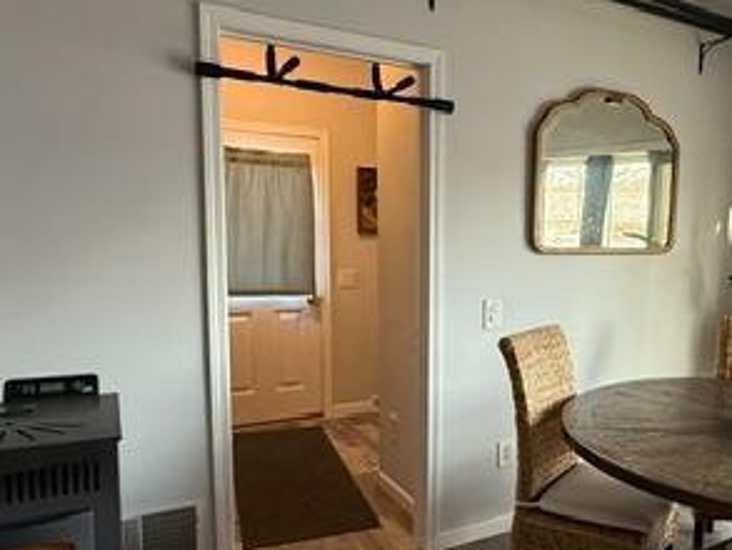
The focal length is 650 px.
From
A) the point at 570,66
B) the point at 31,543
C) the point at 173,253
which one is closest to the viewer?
the point at 31,543

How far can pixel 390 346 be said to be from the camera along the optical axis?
3174 millimetres

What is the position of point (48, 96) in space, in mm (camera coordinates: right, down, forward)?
(-870, -508, 2206)

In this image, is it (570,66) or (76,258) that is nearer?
(76,258)

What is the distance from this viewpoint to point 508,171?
276 centimetres

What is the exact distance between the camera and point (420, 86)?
8.67ft

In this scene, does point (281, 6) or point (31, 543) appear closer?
point (31, 543)

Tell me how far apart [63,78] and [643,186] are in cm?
237

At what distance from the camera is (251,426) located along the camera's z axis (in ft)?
15.6

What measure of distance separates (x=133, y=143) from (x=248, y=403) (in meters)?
2.75

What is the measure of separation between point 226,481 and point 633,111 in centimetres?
238

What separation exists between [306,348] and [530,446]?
2.92m

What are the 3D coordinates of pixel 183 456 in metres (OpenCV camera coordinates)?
(-0.58, 0.63, 2.40)

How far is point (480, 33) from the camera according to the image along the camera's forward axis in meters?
2.66

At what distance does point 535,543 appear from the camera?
2035mm

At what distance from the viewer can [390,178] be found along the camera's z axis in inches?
122

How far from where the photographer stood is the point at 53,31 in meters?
2.20

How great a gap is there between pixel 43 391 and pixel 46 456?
49 cm

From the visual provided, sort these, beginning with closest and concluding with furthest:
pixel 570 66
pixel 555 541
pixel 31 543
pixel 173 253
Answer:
pixel 31 543
pixel 555 541
pixel 173 253
pixel 570 66

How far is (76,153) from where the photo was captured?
2.23 m

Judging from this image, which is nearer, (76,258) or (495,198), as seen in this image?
(76,258)

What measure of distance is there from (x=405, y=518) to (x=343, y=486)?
56 cm

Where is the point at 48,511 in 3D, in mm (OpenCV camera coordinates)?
(-662, 528, 1602)
